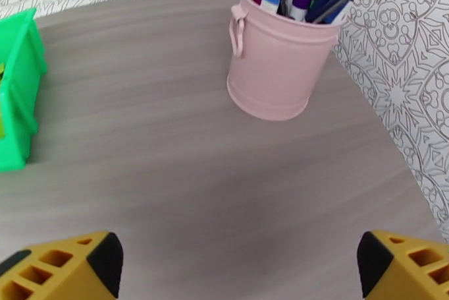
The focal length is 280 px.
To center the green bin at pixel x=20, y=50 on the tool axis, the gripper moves 217 millimeters to the left and 52 millimeters up.
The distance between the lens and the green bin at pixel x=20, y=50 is 189 millimeters.
